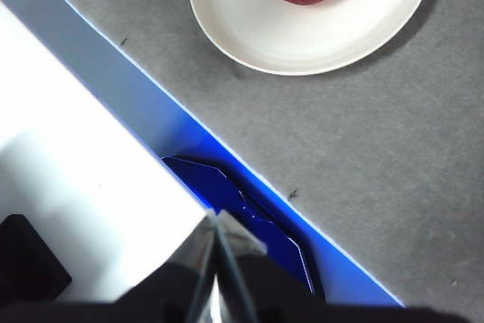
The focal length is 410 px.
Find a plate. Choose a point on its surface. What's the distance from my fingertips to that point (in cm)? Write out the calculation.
Where the fingertips would meet: pixel (216, 224), depth ≈ 13.4 cm
Plate: pixel (270, 34), depth ≈ 36.2 cm
Ahead = object depth − fingertip depth = 36.2 − 13.4 = 22.8 cm
Right of the fingertips ≈ 4.8 cm
Down from the fingertips ≈ -12.5 cm
Distance = √(ahead² + right² + down²) = √(22.8² + 4.8² + (-12.5)²) = 26.4 cm
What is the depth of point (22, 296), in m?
0.371
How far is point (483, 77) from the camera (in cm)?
31.2
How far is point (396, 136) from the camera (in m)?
0.320
